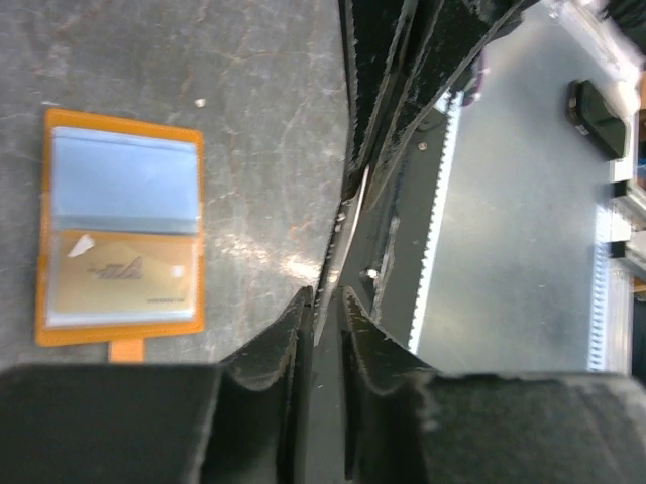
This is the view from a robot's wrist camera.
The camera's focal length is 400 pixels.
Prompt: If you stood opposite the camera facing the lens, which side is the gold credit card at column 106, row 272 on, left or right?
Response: Right.

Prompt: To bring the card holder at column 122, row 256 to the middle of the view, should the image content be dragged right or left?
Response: Right.

